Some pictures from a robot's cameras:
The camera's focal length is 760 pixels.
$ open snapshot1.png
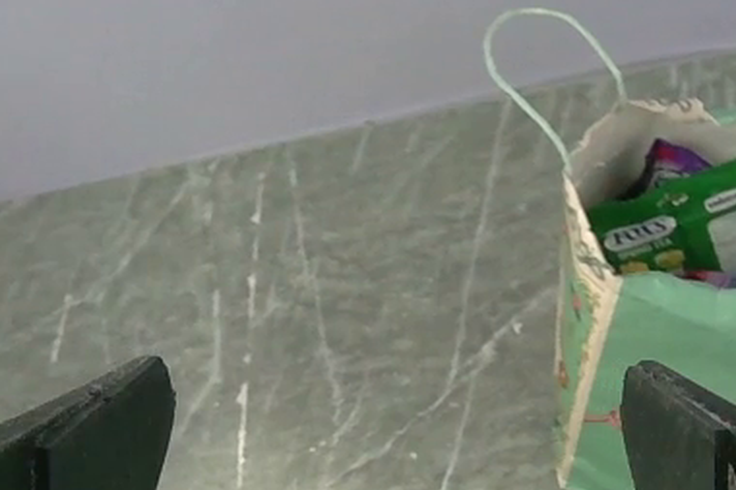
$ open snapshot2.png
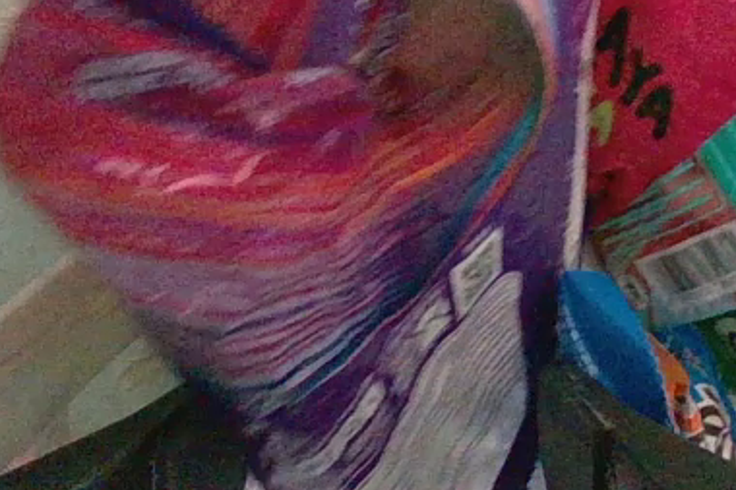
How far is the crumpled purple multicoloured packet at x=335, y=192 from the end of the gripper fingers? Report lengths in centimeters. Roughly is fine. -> 6 centimetres.
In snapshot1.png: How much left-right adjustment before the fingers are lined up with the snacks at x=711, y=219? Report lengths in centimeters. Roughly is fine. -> Right: 18 centimetres.
